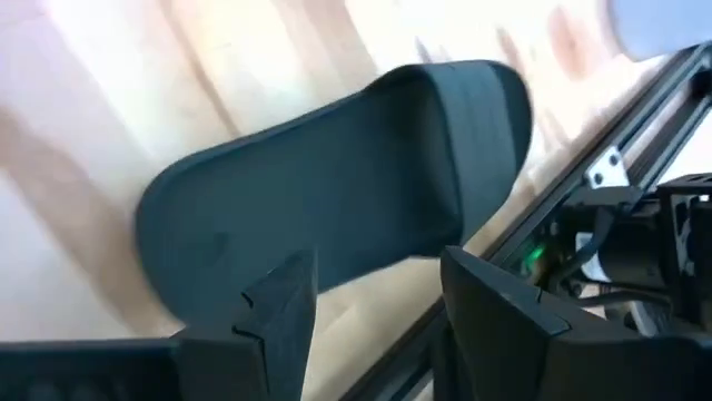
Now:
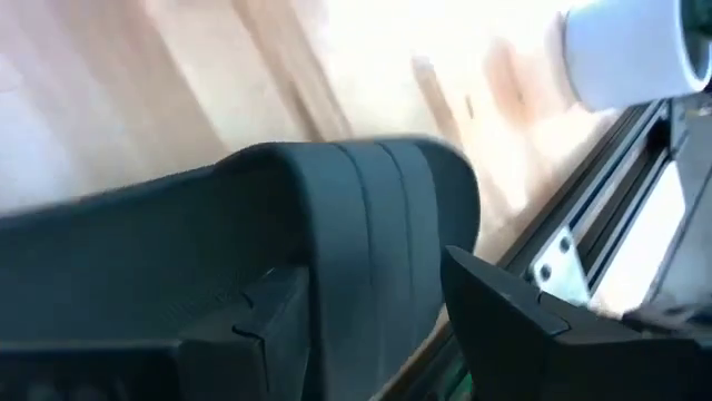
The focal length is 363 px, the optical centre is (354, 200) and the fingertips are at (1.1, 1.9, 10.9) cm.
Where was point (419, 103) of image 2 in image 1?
[500, 55]
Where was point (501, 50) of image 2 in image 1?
[559, 14]
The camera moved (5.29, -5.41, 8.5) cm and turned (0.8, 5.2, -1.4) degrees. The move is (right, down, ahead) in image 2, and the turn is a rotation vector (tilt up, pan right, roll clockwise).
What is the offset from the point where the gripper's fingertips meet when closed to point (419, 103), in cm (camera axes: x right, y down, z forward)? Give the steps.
Same point in image 1: (500, 55)
Lens distortion: small
Corrected for the turn = (500, 55) rotated by (-0.8, -5.2, 1.4) degrees = (466, 68)
Disparity in x = 466 - 419 = 47 px
Pixels from centre = 466 - 354 = 112 px
Depth = (focal length × move right - pixels from centre × move ahead) / disparity = (363 × 5.29 - 112 × 8.5) / 47 = (1920.27 - 952) / 47 = 968.27 / 47 = 20.6 cm
Right of the camera = (x - centre x) × depth / focal length = (419 - 354) × 20.6 / 363 = 3.7 cm
Down from the camera = (y - centre y) × depth / focal length = (103 - 200) × 20.6 / 363 = -5.5 cm
Offset = (right, down, depth) - fingertips = (3.7, -5.5, 20.6) - (1.1, 1.9, 10.9) = (2.6, -7.4, 9.7) cm
Is that point where the fingertips would close? no
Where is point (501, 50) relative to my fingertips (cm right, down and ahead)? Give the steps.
Same point in image 1: (559, 14)
Lens distortion: small, but the shift is too small to rely on once the turn is undone
Estimated depth ≈ 24.9 cm
Right of the camera ≈ 10.2 cm
Down from the camera ≈ -10.4 cm
Offset = (right, down, depth) - fingertips = (10.2, -10.4, 24.9) - (1.1, 1.9, 10.9) = (9.1, -12.3, 14.0) cm
Is that point where the fingertips would close? no
